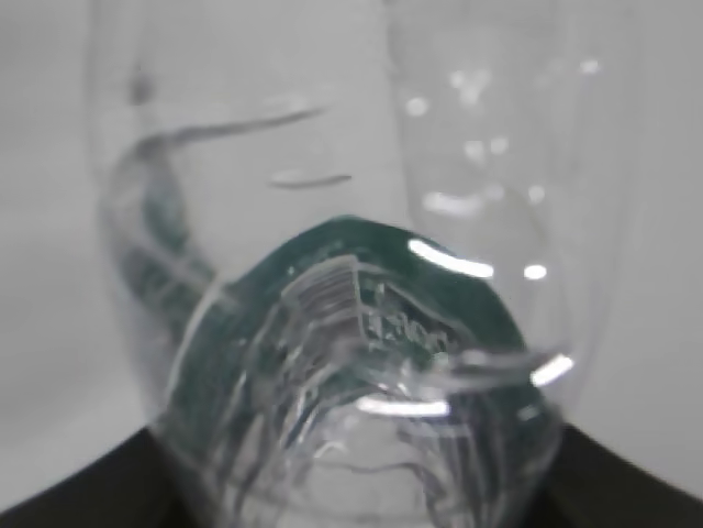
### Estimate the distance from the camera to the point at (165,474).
About 7.0 cm.

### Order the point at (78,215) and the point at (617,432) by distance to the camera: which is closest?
The point at (78,215).

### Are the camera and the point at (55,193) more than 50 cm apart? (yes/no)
No.

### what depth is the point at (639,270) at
About 40.9 cm.

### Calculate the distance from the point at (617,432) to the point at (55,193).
About 42.6 cm.

